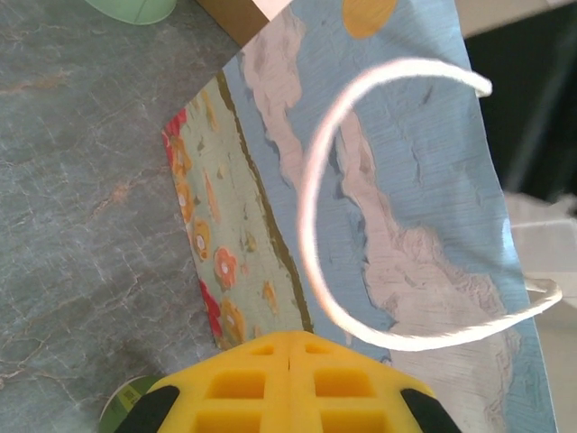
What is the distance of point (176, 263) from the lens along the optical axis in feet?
1.046

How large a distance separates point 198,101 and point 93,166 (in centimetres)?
10.6

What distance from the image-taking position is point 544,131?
0.113 meters

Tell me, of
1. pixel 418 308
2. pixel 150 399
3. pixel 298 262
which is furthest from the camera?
pixel 298 262

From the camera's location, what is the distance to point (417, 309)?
150mm

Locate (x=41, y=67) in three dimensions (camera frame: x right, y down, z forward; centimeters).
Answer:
(-19.1, -11.8, 27.6)

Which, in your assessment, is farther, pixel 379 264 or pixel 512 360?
pixel 379 264

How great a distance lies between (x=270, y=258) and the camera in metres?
0.234

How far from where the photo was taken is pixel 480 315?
0.130m

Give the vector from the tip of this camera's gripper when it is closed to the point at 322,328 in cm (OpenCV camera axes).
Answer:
(2.1, 3.0, 11.3)

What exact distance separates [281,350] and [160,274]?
0.838 feet

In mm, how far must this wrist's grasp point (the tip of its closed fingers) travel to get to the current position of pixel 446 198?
81

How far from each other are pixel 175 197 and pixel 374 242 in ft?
0.725

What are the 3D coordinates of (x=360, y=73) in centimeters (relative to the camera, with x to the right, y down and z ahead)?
(3.1, -5.9, 14.4)

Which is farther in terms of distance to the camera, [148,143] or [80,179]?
[148,143]

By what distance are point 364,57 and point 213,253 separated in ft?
0.662

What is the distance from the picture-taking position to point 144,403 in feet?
0.195

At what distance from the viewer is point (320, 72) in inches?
6.34

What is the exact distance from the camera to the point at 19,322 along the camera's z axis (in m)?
0.247

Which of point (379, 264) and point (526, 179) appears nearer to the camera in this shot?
point (526, 179)

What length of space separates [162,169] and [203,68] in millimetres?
119

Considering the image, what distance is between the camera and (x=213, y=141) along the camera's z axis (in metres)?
0.259

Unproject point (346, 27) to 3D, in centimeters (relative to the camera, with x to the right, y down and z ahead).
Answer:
(2.6, -7.8, 14.5)

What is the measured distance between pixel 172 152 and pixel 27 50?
5.12 inches

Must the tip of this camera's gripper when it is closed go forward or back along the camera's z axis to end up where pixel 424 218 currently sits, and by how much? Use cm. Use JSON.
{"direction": "forward", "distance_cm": 4.4}

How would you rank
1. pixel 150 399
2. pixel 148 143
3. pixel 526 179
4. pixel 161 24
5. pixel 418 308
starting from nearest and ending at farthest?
pixel 150 399, pixel 526 179, pixel 418 308, pixel 148 143, pixel 161 24

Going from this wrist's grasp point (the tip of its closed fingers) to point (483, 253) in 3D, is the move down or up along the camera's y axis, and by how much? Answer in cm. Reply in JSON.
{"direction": "up", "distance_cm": 2.2}
